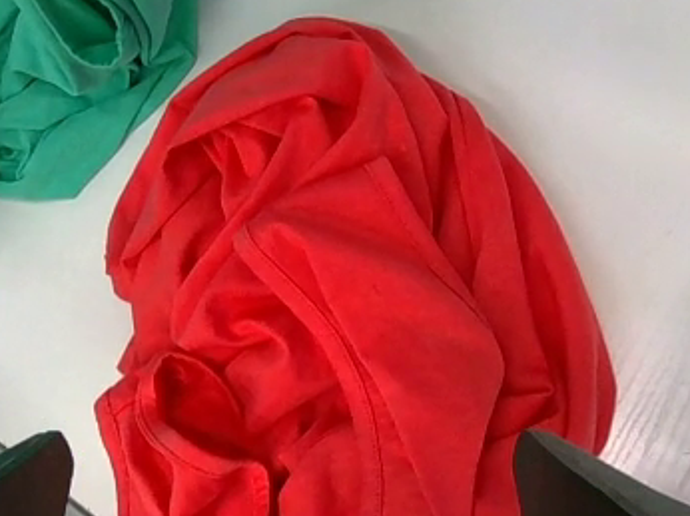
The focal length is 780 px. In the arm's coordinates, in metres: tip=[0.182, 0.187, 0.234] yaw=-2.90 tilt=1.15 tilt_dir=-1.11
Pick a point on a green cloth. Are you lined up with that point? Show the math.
Green cloth: at (56, 34)
Spot straight below the gripper: (491, 491)
Gap right in the picture ~ -0.196 m
Gap up in the picture ~ 0.234 m
Picture right, in the arm's axes = (cos(yaw), sin(yaw)) = (cos(-2.90), sin(-2.90)) = (-0.971, -0.239)
Picture up, in the arm's axes = (-sin(yaw), cos(yaw)) = (0.239, -0.971)
Move = gap right * picture right + gap up * picture up = -0.196 * (-0.971, -0.239) + 0.234 * (0.239, -0.971) = (0.246, -0.180) m
Target = tip + move = (0.182, 0.187) + (0.246, -0.180) = (0.428, 0.007) m
Distance to move = sqrt(0.246**2 + (-0.180)**2) = 0.305 m
Lined up (within 0.02 m)? 0.305 >= 0.02, so no
